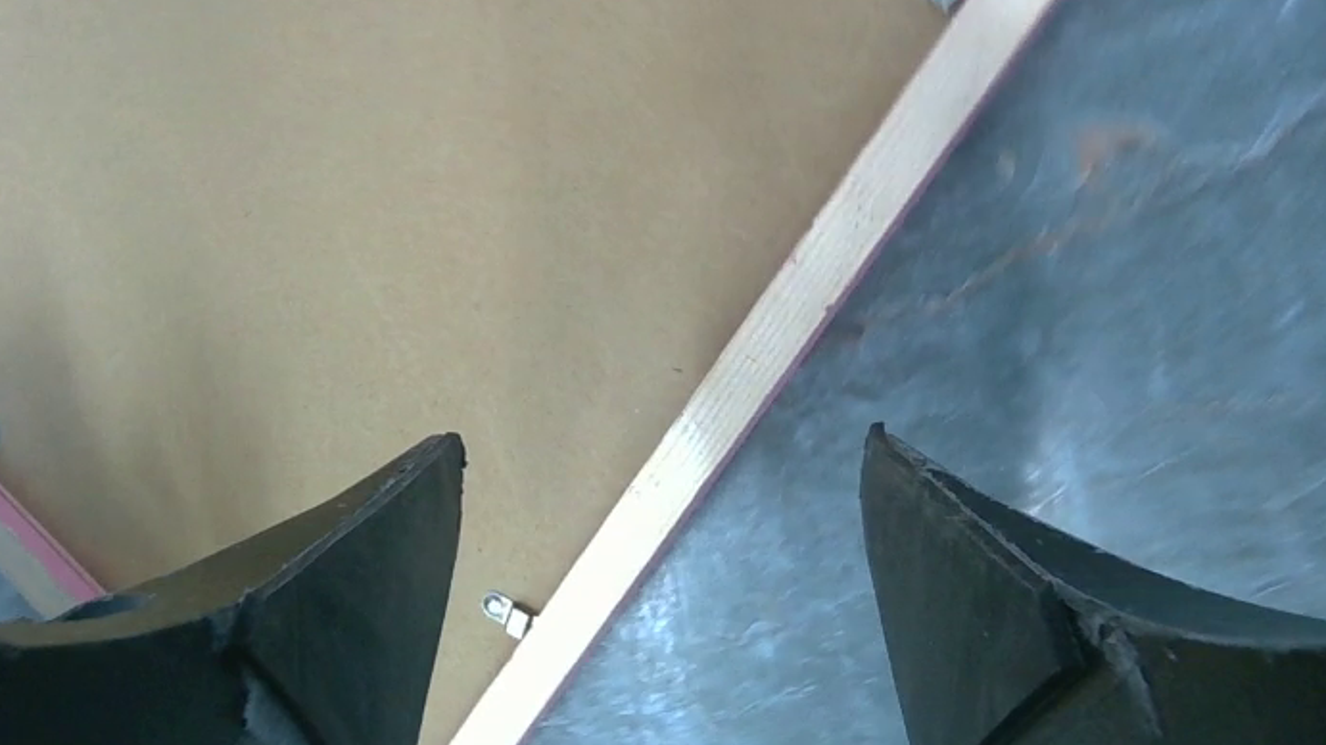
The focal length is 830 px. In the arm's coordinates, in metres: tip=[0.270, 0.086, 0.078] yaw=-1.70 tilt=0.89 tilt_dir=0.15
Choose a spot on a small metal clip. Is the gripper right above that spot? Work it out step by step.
Small metal clip: pixel (501, 609)
Spot straight below the gripper: (745, 412)
Gap right in the picture ≈ -0.073 m
Gap up in the picture ≈ -0.060 m
Picture right, in the arm's axes = (cos(yaw), sin(yaw)) = (cos(-1.70), sin(-1.70)) = (-0.129, -0.992)
Picture up, in the arm's axes = (-sin(yaw), cos(yaw)) = (0.992, -0.129)
Move = gap right × picture right + gap up × picture up = -0.073 × (-0.129, -0.992) + (-0.060) × (0.992, -0.129) = (-0.050, 0.080) m
Target = tip + move = (0.270, 0.086) + (-0.050, 0.080) = (0.220, 0.166) m
Distance to move = √((-0.050)² + 0.080²) = 0.094 m
Lined up (within 0.02 m)? 0.094 ≥ 0.02, so no
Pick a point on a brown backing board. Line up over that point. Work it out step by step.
Brown backing board: pixel (394, 143)
Spot straight below the gripper: (745, 412)
Gap right in the picture ≈ -0.107 m
Gap up in the picture ≈ 0.076 m
Picture right, in the arm's axes = (cos(yaw), sin(yaw)) = (cos(-1.70), sin(-1.70)) = (-0.129, -0.992)
Picture up, in the arm's axes = (-sin(yaw), cos(yaw)) = (0.992, -0.129)
Move = gap right × picture right + gap up × picture up = -0.107 × (-0.129, -0.992) + 0.076 × (0.992, -0.129) = (0.089, 0.096) m
Target = tip + move = (0.270, 0.086) + (0.089, 0.096) = (0.359, 0.182) m
Distance to move = √(0.089² + 0.096²) = 0.131 m
Already lined up (within 0.02 m)? 0.131 ≥ 0.02, so no
